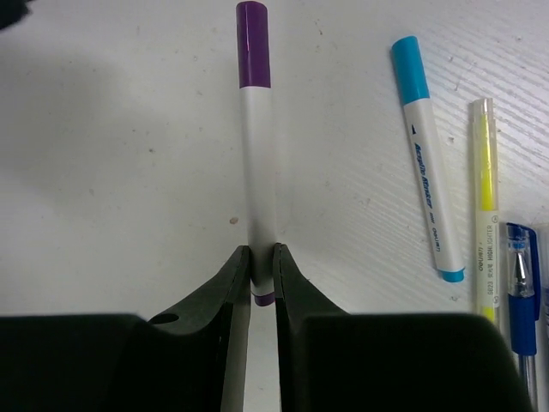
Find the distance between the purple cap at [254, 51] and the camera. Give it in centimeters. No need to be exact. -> 13
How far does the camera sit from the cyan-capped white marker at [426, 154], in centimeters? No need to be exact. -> 17
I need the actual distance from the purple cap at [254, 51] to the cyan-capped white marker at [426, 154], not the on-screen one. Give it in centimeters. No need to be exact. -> 10
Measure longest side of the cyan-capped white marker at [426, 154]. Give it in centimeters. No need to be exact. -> 12
